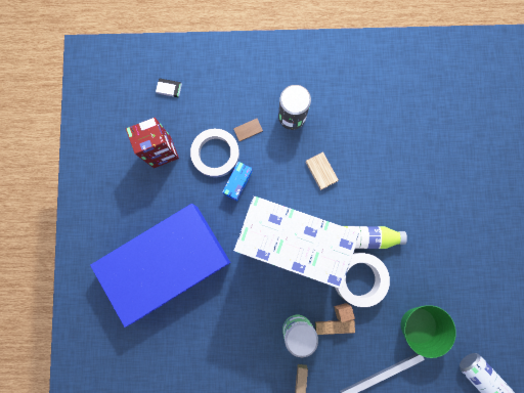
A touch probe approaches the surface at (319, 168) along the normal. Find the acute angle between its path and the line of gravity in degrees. 0
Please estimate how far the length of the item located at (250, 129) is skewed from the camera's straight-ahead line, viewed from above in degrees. 70
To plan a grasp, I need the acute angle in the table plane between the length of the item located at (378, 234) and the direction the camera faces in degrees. 85
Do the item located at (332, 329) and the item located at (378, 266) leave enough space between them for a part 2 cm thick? yes
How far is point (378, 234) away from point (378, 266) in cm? 7
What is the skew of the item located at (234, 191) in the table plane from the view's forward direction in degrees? 31
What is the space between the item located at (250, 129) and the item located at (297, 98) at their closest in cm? 5
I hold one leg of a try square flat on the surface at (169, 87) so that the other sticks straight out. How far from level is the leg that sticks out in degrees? 89
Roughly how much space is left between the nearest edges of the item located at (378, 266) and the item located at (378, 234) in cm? 1
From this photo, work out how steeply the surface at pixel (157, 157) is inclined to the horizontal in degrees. 90
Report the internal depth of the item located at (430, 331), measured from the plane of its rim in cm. 7
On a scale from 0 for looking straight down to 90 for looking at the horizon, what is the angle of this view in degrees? 7
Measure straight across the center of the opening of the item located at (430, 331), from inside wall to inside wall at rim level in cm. 10
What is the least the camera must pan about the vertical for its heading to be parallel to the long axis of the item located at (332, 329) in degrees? 89
